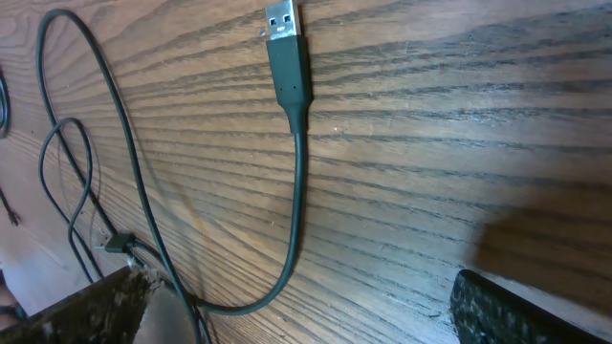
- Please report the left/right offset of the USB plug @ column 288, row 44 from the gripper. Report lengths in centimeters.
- 0.6 centimeters left.
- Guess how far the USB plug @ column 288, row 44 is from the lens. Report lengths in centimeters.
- 11.5 centimeters.
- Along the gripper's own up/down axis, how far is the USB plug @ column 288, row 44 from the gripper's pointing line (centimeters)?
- 6.6 centimeters up.
